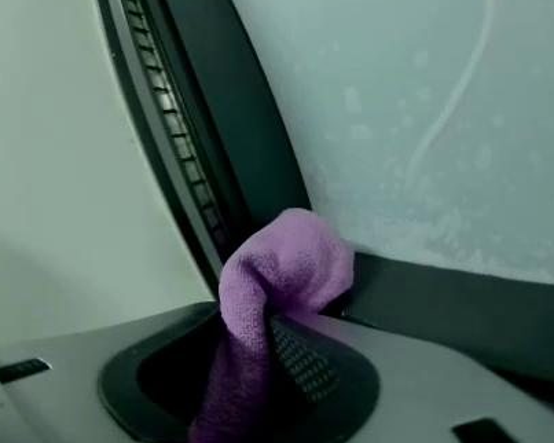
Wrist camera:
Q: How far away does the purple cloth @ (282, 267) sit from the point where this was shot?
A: 10.9cm
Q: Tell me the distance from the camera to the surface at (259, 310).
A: 10.3cm
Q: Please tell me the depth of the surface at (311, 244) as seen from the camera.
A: 11.4cm
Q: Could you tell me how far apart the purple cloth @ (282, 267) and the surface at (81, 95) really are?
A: 23.3cm
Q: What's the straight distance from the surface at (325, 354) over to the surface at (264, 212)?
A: 9.3cm
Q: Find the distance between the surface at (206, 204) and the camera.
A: 11.6cm
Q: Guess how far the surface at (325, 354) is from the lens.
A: 6.8cm
